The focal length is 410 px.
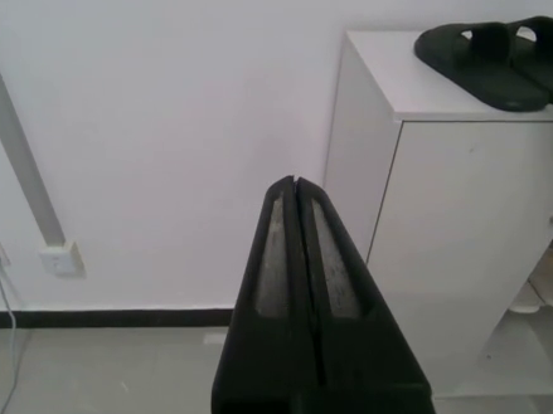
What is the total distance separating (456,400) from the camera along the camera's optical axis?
107.5 cm

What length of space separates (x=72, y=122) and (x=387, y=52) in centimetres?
58.8

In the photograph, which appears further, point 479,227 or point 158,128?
point 158,128

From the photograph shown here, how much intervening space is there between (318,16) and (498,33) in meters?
0.283

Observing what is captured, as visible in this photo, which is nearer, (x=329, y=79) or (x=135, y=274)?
(x=329, y=79)

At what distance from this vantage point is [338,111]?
2.497ft

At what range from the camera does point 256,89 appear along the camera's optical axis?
0.774 metres

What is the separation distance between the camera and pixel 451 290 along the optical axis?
69.2cm

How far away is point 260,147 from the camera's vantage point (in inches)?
33.46

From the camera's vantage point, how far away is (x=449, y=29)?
631mm

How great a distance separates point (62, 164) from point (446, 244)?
0.746m

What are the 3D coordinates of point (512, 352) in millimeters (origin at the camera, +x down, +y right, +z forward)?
(368, 590, 1051)

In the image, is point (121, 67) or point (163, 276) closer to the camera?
point (121, 67)

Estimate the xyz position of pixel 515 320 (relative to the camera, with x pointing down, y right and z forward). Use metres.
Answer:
(0.299, 0.628, 1.102)

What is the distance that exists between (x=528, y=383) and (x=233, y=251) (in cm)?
77.7

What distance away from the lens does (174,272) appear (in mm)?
1066

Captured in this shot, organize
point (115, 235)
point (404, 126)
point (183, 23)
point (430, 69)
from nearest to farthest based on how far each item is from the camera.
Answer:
1. point (404, 126)
2. point (430, 69)
3. point (183, 23)
4. point (115, 235)

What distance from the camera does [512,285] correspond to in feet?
2.303

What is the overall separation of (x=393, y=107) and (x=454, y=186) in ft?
0.478

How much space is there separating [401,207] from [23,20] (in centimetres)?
67.5

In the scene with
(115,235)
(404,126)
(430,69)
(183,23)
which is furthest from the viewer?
(115,235)

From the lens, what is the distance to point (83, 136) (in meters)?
0.806

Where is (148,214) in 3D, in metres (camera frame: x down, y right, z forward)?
(0.018, -0.297, 0.938)
